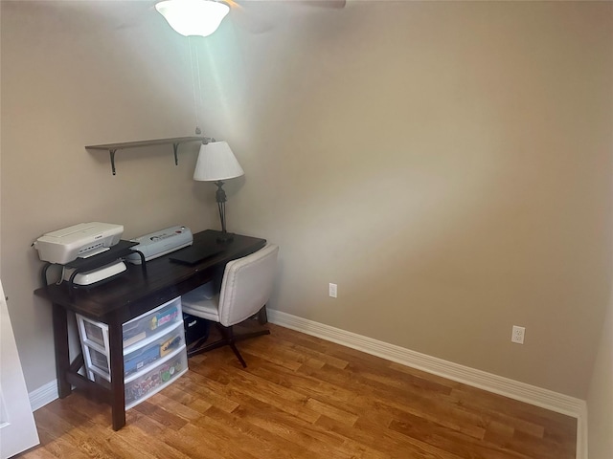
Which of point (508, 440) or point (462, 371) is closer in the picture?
point (508, 440)

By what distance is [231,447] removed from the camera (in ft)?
6.83

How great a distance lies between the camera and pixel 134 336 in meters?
2.33

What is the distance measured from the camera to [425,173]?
2357mm

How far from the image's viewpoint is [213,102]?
301cm

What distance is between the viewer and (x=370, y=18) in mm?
2314

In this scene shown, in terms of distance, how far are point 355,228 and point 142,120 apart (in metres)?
1.49

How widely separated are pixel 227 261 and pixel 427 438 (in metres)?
1.46

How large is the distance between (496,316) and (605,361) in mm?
595

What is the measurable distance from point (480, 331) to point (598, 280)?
644mm

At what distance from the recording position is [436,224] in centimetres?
239

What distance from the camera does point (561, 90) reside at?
1.94 meters

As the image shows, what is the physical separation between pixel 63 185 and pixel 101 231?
0.35 m

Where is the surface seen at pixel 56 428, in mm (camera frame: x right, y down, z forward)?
(-1281, 1021, 2215)

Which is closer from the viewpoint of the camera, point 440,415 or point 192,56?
point 440,415

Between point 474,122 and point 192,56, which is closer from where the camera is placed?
point 474,122

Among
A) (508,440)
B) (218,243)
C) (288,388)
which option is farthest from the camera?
(218,243)

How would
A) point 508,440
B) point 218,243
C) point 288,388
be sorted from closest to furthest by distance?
point 508,440
point 288,388
point 218,243

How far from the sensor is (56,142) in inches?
89.6

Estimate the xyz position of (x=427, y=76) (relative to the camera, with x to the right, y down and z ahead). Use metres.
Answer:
(0.63, -0.79, 2.24)

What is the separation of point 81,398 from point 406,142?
2.31m

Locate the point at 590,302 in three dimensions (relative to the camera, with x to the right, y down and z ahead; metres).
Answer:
(1.37, 0.35, 2.09)

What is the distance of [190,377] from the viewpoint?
2613 mm
